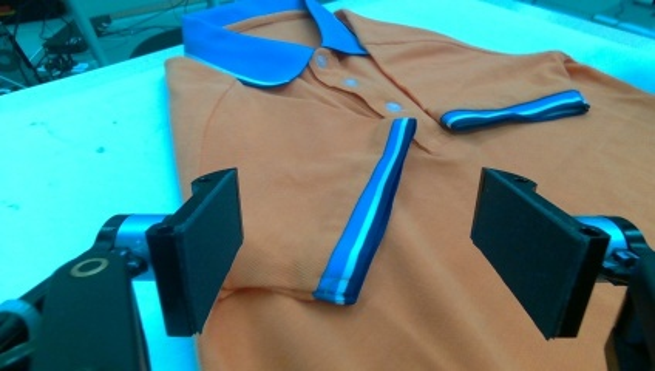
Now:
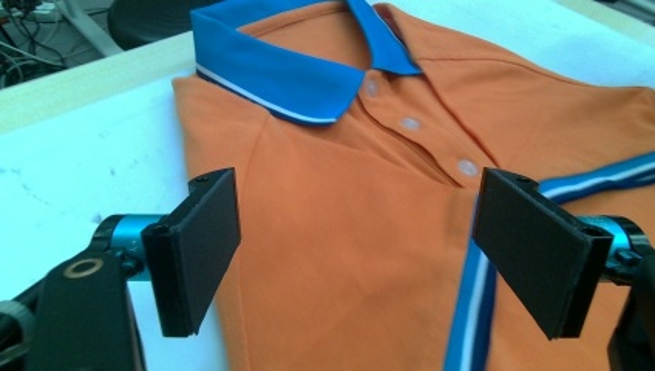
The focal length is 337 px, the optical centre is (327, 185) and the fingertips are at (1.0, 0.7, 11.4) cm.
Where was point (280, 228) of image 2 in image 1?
[236, 147]
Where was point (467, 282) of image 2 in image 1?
[378, 173]
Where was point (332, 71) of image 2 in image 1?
[288, 49]
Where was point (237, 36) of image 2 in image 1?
[215, 29]
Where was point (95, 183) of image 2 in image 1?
[100, 129]
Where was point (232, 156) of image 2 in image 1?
[203, 102]
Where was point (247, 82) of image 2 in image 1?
[222, 62]
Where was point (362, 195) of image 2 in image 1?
[304, 127]
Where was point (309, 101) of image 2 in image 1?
[268, 71]
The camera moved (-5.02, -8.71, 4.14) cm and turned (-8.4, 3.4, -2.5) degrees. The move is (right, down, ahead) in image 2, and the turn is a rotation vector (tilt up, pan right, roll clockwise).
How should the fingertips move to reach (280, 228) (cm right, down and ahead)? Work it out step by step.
Same point in image 1: (236, 147)
Lens distortion: small
With the camera's turn undone = (236, 147) rotated by (8.4, -3.4, 2.5) degrees = (214, 90)
Parallax in y = 90 − 228 = -138 px
Pixels from centre = 90 − 185 = -95 px
Depth = (focal length × move down − pixels from centre × move ahead) / parallax = (337 × (-8.71) − (-95) × 4.14) / (-138) = (-2935.27 − (-393.3)) / (-138) = -2541.97 / (-138) = 18.4 cm
Right of the camera = (x − centre x) × depth / focal length = (280 − 327) × 18.4 / 337 = -2.6 cm
Down from the camera = (y − centre y) × depth / focal length = (228 − 185) × 18.4 / 337 = 2.3 cm
From the fingertips = (right, down, depth) − fingertips = (-2.6, 2.3, 18.4) − (1.0, 0.7, 11.4) = (-3.6, 1.6, 7.0) cm
Between the fingers? no
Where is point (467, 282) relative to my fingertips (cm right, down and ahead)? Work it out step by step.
Same point in image 1: (378, 173)
Lens distortion: small
With the camera's turn undone = (378, 173) rotated by (8.4, -3.4, 2.5) degrees = (360, 125)
Parallax in y = 125 − 282 = -157 px
Pixels from centre = 125 − 185 = -60 px
Depth = (focal length × move down − pixels from centre × move ahead) / parallax = (337 × (-8.71) − (-60) × 4.14) / (-157) = (-2935.27 − (-248.4)) / (-157) = -2686.87 / (-157) = 17.1 cm
Right of the camera = (x − centre x) × depth / focal length = (467 − 327) × 17.1 / 337 = 7.1 cm
Down from the camera = (y − centre y) × depth / focal length = (282 − 185) × 17.1 / 337 = 4.9 cm
From the fingertips = (right, down, depth) − fingertips = (7.1, 4.9, 17.1) − (1.0, 0.7, 11.4) = (6.1, 4.2, 5.7) cm
Between the fingers? no
